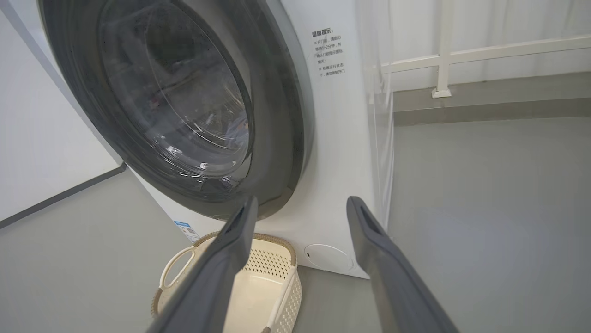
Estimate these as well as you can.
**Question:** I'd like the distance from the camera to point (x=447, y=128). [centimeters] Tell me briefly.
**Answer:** Point (x=447, y=128) has a depth from the camera of 89.4 cm.

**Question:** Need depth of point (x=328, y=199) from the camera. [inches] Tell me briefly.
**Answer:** From the viewpoint of this photo, point (x=328, y=199) is 14.4 in away.

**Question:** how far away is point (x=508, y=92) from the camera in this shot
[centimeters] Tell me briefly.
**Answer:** From the lens, point (x=508, y=92) is about 84.2 cm away.

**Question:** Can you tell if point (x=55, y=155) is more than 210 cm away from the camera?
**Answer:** no

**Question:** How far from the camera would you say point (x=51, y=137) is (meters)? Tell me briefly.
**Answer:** Seen from the camera, point (x=51, y=137) lies at a depth of 1.164 m.

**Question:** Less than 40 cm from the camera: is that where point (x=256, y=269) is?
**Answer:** no

